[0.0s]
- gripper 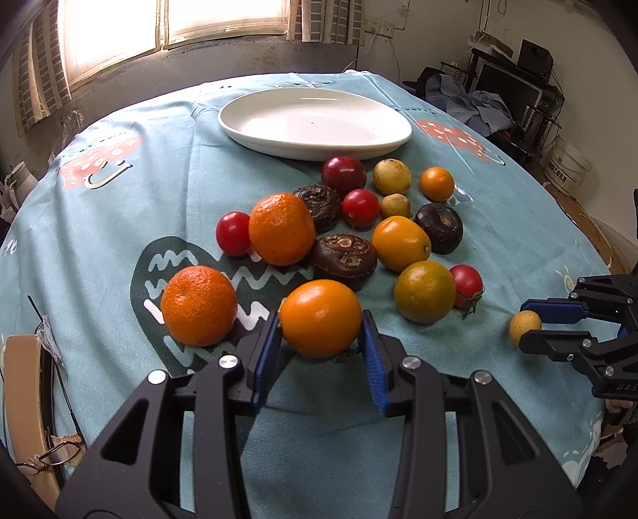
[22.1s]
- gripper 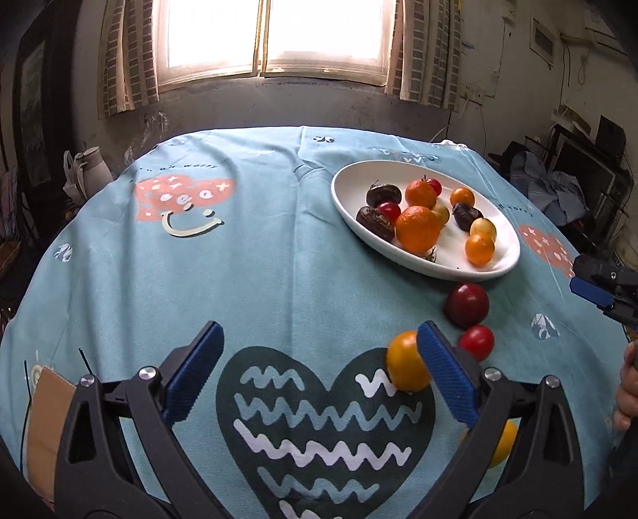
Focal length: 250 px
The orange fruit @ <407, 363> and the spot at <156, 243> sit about 9.8 inches from each other.
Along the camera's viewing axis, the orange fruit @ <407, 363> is 5.2 inches out.
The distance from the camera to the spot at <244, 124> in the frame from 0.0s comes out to 11.4 inches.
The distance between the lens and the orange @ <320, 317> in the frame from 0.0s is 4.0 inches.
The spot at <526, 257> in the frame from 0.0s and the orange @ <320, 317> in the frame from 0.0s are 9.1 inches apart.
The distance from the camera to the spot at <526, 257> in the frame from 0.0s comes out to 7.3 inches.
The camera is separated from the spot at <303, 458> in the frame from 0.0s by 3.6 inches.
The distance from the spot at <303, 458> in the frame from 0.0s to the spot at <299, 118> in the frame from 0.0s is 15.0 inches.
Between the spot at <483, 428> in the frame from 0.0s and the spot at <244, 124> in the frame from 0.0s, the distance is 14.3 inches.
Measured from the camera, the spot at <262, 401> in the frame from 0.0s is 2.8 inches away.
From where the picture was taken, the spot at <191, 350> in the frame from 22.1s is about 3.2 inches away.
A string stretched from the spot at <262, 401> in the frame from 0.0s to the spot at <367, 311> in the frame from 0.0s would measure 2.7 inches.
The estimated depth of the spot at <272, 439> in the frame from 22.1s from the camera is 4.5 inches.
